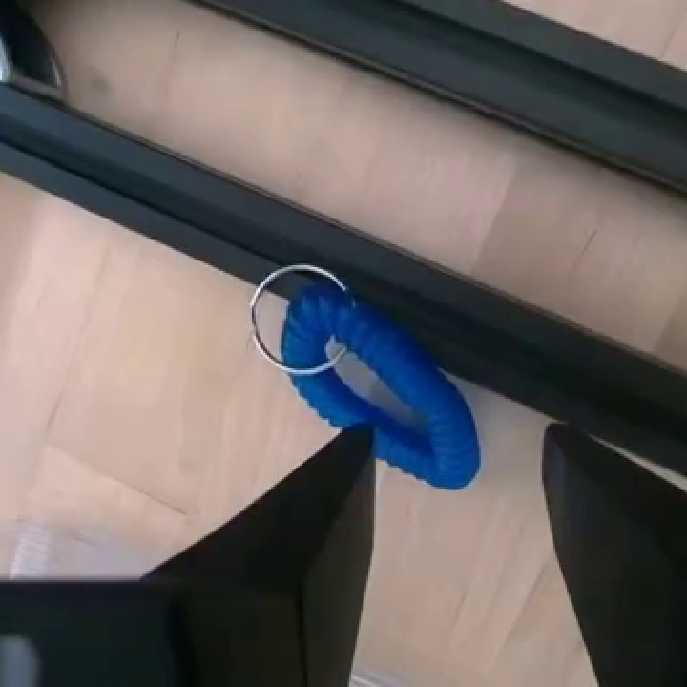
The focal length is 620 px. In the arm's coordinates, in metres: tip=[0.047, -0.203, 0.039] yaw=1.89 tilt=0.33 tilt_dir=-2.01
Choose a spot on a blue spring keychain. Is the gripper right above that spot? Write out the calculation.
Blue spring keychain: pixel (437, 455)
Where the gripper would land: (501, 399)
Gap right in the image ~ -0.013 m
Gap up in the image ~ -0.011 m
Image right, in the arm's axes = (cos(yaw), sin(yaw)) = (cos(1.89), sin(1.89)) = (-0.314, 0.949)
Image up, in the arm's axes = (-sin(yaw), cos(yaw)) = (-0.949, -0.314)
Move = gap right * image right + gap up * image up = -0.013 * (-0.314, 0.949) + (-0.011) * (-0.949, -0.314) = (0.015, -0.009) m
Goal = tip + move = (0.047, -0.203) + (0.015, -0.009) = (0.062, -0.212) m
Distance to move = sqrt(0.015**2 + (-0.009)**2) = 0.017 m
Lined up (within 0.02 m)? 0.017 < 0.02, so yes
